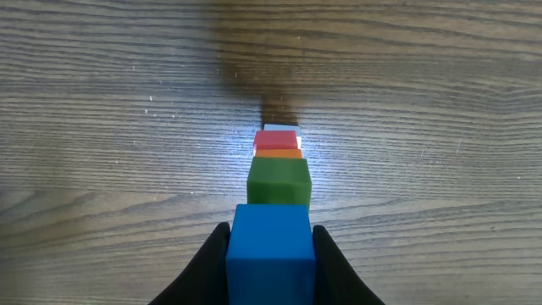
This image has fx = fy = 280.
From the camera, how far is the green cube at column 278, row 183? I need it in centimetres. about 11.7 centimetres
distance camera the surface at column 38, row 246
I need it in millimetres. about 258 millimetres
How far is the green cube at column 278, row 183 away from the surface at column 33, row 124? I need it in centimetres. about 21.5 centimetres
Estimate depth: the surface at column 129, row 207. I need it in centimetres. about 23.9 centimetres
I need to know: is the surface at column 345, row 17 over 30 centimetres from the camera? no
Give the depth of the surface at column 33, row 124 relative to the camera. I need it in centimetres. about 21.4 centimetres
